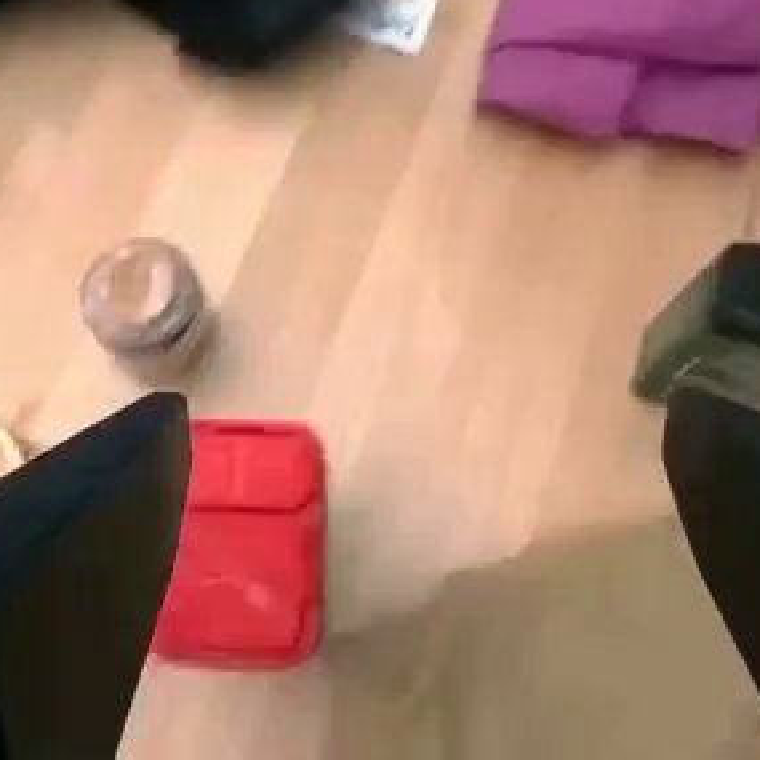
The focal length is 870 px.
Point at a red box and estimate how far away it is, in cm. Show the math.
Position in the image: (236, 542)
Edges: (234, 669), (247, 418)
Apparent size = √((247 - 234)² + (669 - 418)²) = 251 px
Real size ≈ 6.6 cm
Distance from the camera = focal length · real size / apparent size = 870 · 6.6 / 251 = 22.9 cm
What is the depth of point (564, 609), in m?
0.277
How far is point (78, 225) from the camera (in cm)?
36.0
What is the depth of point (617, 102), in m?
0.352
